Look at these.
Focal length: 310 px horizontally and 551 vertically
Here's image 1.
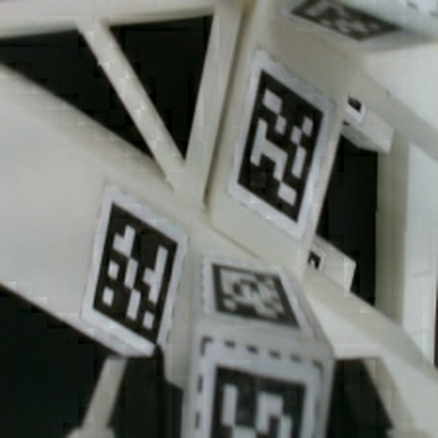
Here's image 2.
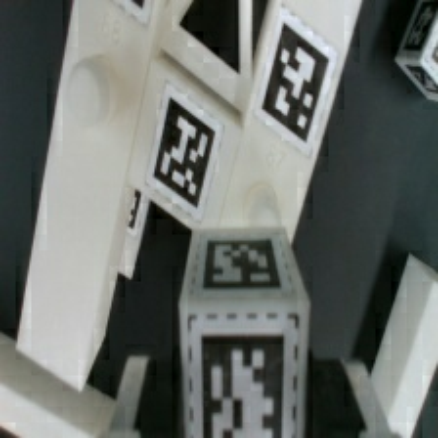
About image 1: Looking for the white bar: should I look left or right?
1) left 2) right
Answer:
1
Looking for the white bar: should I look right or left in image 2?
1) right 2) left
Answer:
1
